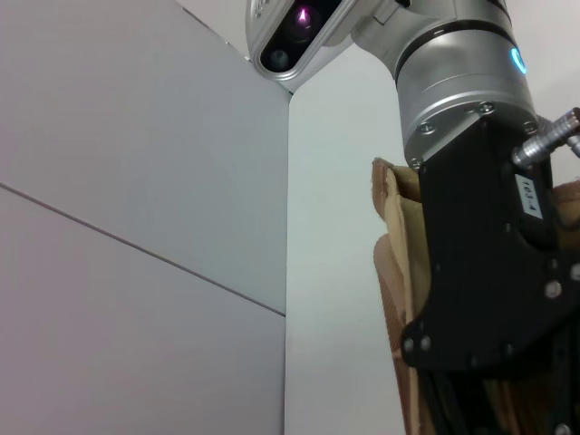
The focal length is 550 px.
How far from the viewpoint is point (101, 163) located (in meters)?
0.54

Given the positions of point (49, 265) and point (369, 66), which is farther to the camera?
point (369, 66)

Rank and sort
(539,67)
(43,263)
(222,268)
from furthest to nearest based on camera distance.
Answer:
(222,268), (539,67), (43,263)

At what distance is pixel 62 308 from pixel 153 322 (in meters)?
0.09

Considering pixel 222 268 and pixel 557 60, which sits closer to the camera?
pixel 557 60

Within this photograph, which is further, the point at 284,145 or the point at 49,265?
the point at 284,145

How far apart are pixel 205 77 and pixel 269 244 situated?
238 millimetres

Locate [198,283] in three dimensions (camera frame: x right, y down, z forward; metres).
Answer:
(-0.088, 0.065, 0.568)

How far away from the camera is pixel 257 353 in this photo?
58.9 cm

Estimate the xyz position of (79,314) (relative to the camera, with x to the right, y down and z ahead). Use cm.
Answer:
(-16.9, 7.8, 46.0)

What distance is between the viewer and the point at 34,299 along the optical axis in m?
0.44

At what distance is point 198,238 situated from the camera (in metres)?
0.59

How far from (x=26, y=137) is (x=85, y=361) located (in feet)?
0.67

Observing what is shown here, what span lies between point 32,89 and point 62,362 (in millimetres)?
256

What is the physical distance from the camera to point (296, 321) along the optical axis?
2.053 ft

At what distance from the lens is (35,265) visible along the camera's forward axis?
0.45 metres

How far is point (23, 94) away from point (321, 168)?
359mm

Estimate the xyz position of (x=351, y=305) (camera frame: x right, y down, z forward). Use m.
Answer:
(0.070, 0.089, 0.573)

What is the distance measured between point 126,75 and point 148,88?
0.091ft

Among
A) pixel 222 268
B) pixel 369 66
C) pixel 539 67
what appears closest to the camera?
pixel 539 67

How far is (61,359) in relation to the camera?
0.43 m

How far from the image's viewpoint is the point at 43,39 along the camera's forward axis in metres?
0.56

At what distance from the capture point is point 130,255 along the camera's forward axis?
52.3cm
